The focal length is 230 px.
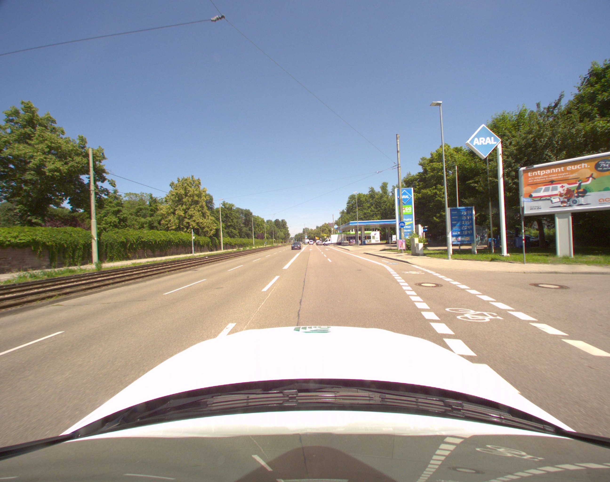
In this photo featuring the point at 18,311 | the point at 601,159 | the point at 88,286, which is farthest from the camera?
the point at 601,159

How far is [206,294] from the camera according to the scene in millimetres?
6837

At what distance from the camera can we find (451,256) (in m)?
14.9

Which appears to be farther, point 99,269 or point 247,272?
point 99,269

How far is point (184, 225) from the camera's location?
44310mm

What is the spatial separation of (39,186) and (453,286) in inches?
1218

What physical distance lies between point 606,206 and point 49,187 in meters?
38.0

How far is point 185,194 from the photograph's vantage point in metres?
45.3

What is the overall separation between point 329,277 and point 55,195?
25126mm

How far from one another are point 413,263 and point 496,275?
5016 millimetres

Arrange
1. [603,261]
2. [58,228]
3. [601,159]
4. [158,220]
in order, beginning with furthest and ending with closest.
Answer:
[158,220], [58,228], [601,159], [603,261]

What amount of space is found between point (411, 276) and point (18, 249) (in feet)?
82.1

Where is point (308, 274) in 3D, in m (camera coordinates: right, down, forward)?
(-0.04, 1.53, 10.16)

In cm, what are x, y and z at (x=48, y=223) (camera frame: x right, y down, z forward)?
(-2202, -136, 1929)

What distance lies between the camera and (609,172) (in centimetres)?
1150

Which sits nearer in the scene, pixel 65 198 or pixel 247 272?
pixel 247 272

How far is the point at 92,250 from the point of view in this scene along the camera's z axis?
20.5 m

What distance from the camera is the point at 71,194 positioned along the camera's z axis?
2058 centimetres

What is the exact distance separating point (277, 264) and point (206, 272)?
4.70 metres

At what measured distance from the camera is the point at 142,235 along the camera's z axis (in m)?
27.2

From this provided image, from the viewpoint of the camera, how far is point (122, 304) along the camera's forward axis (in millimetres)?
5926

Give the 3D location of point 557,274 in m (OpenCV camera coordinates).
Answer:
(9.90, 1.37, 9.11)
